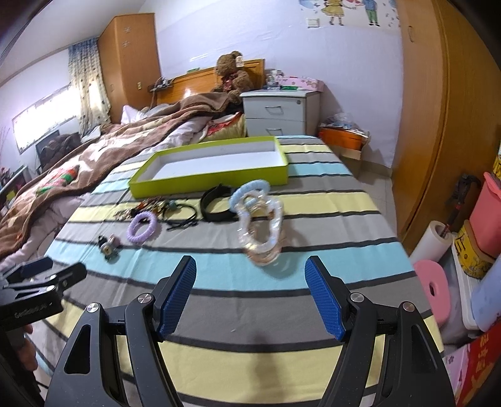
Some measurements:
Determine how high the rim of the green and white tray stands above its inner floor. 1.2in.
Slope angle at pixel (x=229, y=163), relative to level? 1 deg.
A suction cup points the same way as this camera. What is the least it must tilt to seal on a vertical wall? 37 deg.
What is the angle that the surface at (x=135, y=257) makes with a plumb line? 90 deg.
